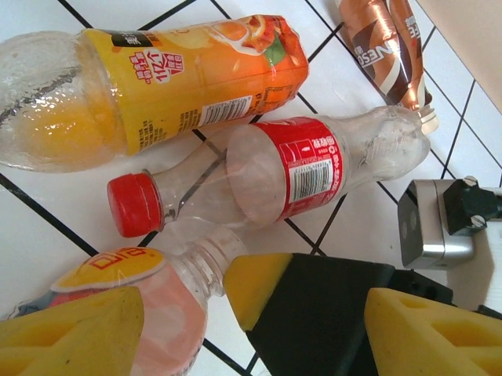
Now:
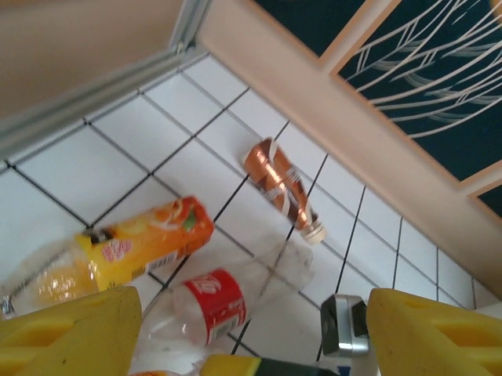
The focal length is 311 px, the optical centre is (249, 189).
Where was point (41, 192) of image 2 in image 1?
out of view
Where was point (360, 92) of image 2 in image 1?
out of view
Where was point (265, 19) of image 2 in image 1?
out of view
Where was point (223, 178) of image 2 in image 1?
[304, 25]
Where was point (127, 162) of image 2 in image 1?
out of view
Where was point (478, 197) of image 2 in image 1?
out of view
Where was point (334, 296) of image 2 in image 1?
moved
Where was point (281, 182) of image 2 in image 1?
[395, 37]
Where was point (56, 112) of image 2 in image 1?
out of view
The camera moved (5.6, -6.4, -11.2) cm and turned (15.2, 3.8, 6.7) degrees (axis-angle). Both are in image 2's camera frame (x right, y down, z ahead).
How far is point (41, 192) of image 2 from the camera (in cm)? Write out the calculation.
Same point in image 1: out of view, so can't triangulate
Depth by eye ≈ 31.5 cm
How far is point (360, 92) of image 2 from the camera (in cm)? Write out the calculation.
Same point in image 1: out of view, so can't triangulate
Depth by eye ≈ 55.6 cm
